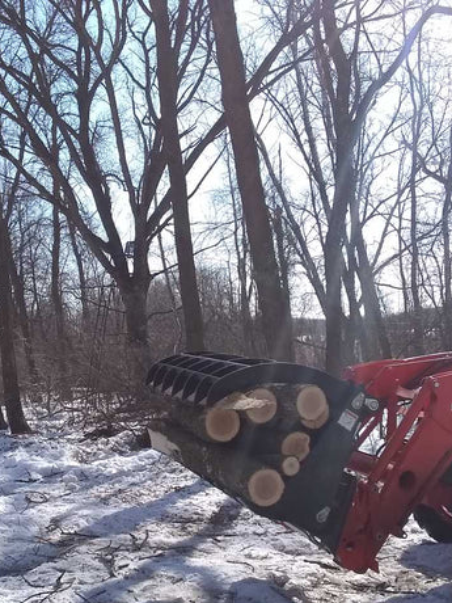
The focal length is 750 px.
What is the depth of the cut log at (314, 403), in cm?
455.5
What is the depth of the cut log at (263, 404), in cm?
450.0
